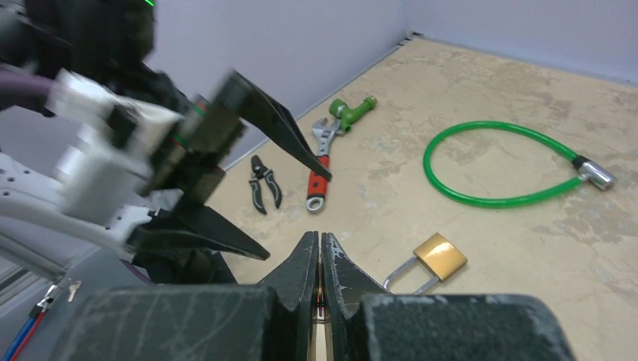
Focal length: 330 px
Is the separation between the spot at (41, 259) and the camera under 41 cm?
no
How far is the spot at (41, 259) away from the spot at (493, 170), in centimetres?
about 85.4 cm
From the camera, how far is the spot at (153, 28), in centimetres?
about 22.1 cm
